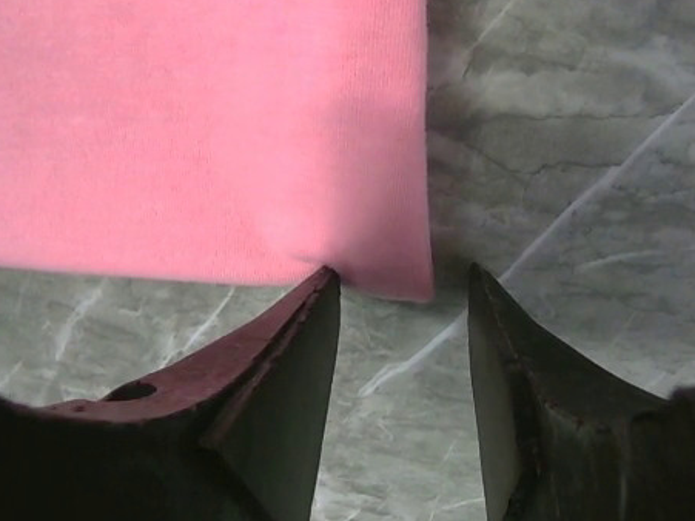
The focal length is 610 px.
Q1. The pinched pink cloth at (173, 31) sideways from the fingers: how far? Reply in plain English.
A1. Compared with the fingertips, the pinched pink cloth at (173, 31) sits off to the side by 0.043 metres to the left.

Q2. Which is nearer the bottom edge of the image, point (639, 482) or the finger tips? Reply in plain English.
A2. Point (639, 482) is nearer the bottom of the image than the finger tips.

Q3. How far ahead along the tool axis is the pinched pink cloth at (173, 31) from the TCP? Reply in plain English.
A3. The along-axis distance from the fingertips to the pinched pink cloth at (173, 31) works out to 0.018 metres.

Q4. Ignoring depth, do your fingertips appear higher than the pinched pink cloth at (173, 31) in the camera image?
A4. No.

